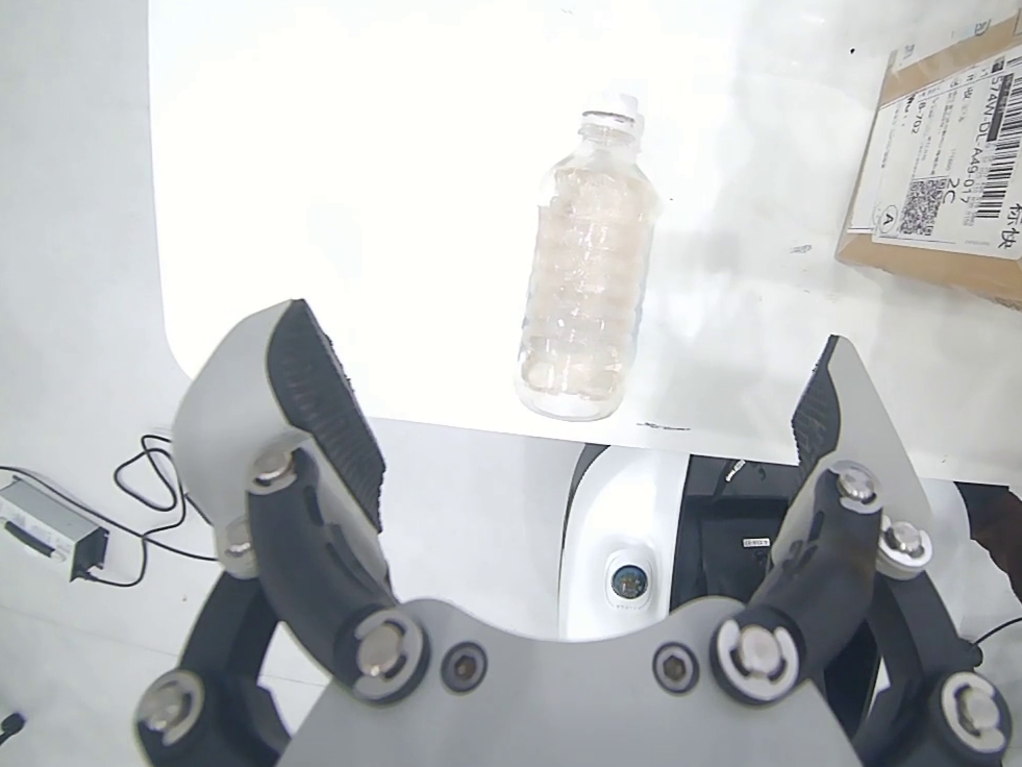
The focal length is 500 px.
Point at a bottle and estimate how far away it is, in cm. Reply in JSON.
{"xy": [596, 202], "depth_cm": 26.1}
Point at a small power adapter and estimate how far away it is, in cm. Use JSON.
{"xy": [54, 530], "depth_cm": 105.2}
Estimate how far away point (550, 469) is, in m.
1.038
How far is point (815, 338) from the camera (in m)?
0.325
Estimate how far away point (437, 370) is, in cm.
34.2
